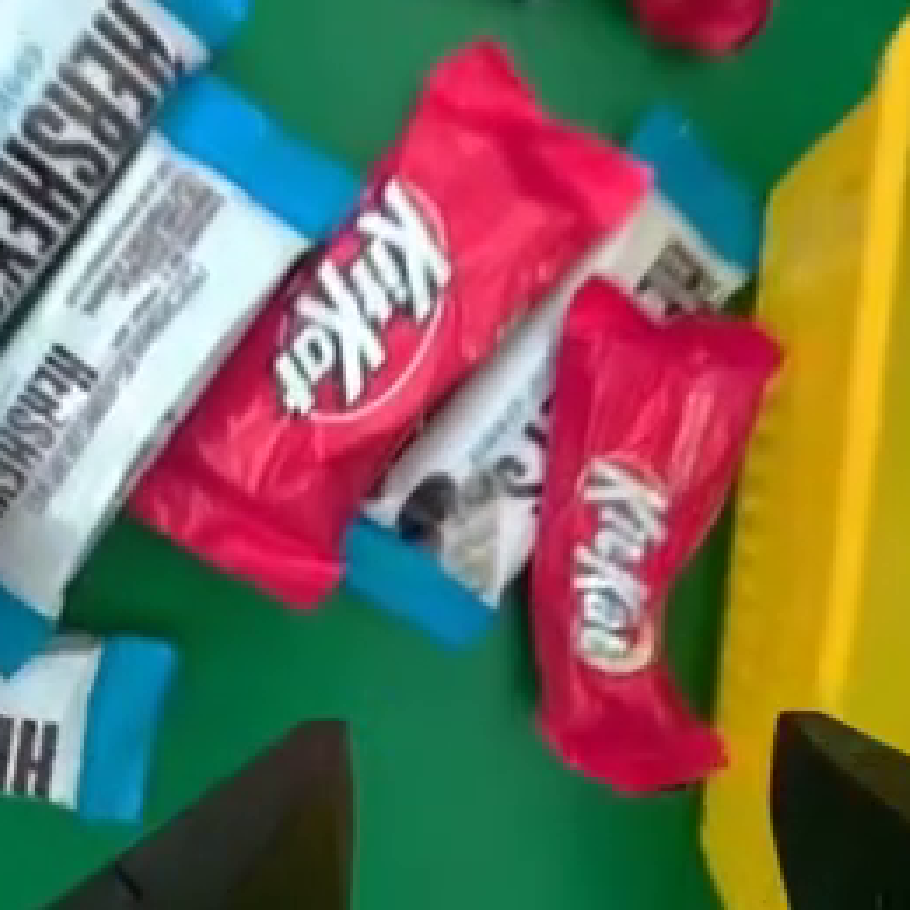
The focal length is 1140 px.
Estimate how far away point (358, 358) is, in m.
0.175
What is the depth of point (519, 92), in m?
0.181
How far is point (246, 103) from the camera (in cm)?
17.3
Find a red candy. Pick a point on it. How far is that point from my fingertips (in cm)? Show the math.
Where the fingertips would meet: at (557, 789), depth ≈ 10.9 cm
Red candy: at (502, 190), depth ≈ 17.7 cm
Forward = object depth − fingertip depth = 17.7 − 10.9 = 6.8 cm
Right of the fingertips ≈ -0.2 cm
Down from the fingertips ≈ -8.2 cm
Straight-line distance = √(forward² + right² + down²) = √(6.8² + (-0.2)² + (-8.2)²) = 10.7 cm
